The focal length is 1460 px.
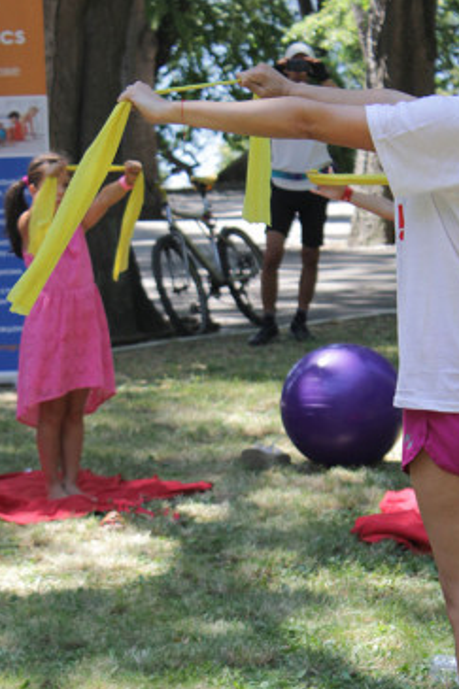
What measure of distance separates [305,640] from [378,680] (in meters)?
0.44

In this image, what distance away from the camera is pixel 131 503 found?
7.11 m

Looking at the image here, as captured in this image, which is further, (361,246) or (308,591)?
(361,246)

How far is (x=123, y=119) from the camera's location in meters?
4.07

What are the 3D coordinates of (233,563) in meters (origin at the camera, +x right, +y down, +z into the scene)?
(0.02, 0.93, 6.17)

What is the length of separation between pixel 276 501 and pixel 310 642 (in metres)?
2.09

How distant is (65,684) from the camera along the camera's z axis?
4.79 metres

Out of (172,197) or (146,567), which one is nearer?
(146,567)

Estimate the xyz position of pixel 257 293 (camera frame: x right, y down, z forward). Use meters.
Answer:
(0.32, -0.57, 16.43)

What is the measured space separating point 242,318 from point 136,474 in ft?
21.0

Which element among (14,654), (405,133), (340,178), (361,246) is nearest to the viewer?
(405,133)

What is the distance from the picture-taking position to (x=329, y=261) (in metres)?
19.0

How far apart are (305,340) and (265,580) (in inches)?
238

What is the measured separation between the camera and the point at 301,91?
352 centimetres

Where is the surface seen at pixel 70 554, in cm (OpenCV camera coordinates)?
(-70, 93, 642)

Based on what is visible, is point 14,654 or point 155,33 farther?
point 155,33

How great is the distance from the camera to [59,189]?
7.10m

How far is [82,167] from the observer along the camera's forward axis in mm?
4128

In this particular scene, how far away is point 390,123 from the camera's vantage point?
322 centimetres

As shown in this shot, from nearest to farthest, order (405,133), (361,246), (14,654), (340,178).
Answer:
(405,133) < (340,178) < (14,654) < (361,246)

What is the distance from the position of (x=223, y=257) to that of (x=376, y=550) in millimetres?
7438

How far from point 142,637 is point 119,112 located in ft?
6.80

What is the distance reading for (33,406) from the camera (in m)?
7.15
